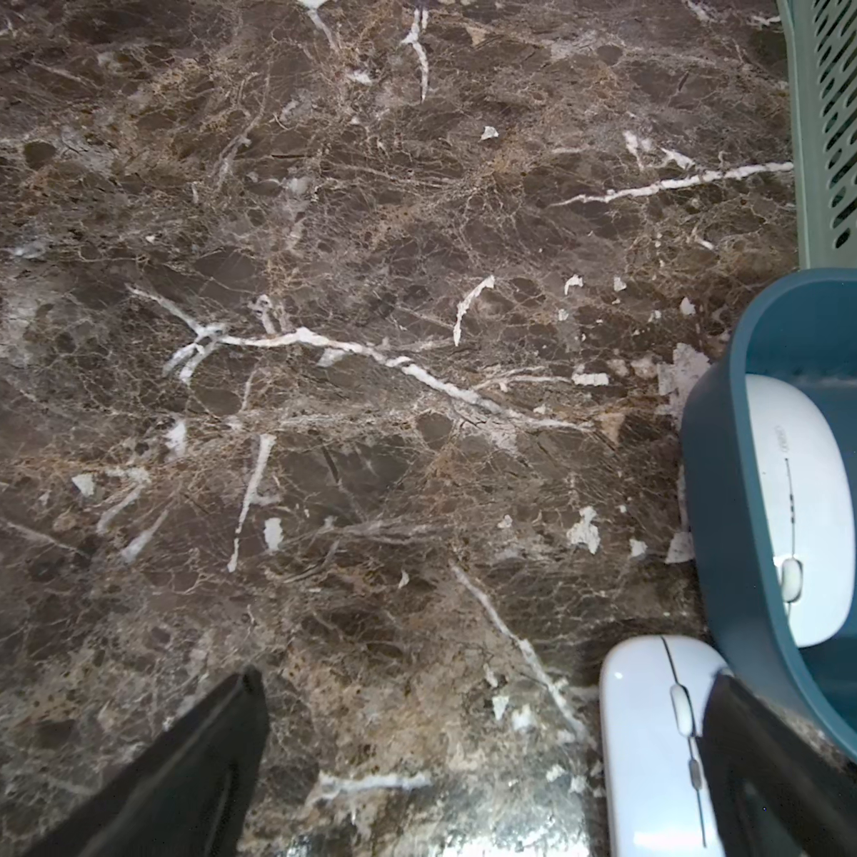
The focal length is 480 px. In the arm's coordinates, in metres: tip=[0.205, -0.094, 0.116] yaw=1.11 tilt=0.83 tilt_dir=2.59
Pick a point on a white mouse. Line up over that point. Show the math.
White mouse: pixel (806, 495)
Going straight down, the gripper lands at: (454, 656)
Gap right in the image ≈ 0.136 m
Gap up in the image ≈ 0.055 m
Image right, in the arm's axes = (cos(yaw), sin(yaw)) = (cos(1.11), sin(1.11)) = (0.445, 0.896)
Image up, in the arm's axes = (-sin(yaw), cos(yaw)) = (-0.896, 0.445)
Move = gap right × image right + gap up × image up = 0.136 × (0.445, 0.896) + 0.055 × (-0.896, 0.445) = (0.011, 0.146) m
New position = tip + move = (0.205, -0.094) + (0.011, 0.146) = (0.216, 0.052) m
Length of the move = √(0.011² + 0.146²) = 0.146 m
Lined up to begin with (within 0.02 m)? 0.146 ≥ 0.02, so no
